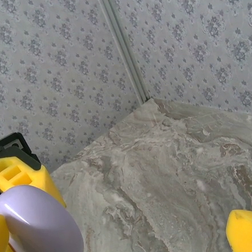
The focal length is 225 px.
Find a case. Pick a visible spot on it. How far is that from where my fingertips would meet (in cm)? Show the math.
Where the fingertips would meet: at (117, 222), depth ≈ 9.3 cm
Case: at (39, 232), depth ≈ 8.9 cm
Ahead = object depth − fingertip depth = 8.9 − 9.3 = -0.4 cm
Right of the fingertips ≈ -3.1 cm
Down from the fingertips ≈ 0.3 cm
Total distance = √(ahead² + right² + down²) = √((-0.4)² + (-3.1)² + 0.3²) = 3.1 cm
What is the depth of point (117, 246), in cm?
43.6
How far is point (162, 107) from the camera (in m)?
0.805
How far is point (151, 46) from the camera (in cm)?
75.8
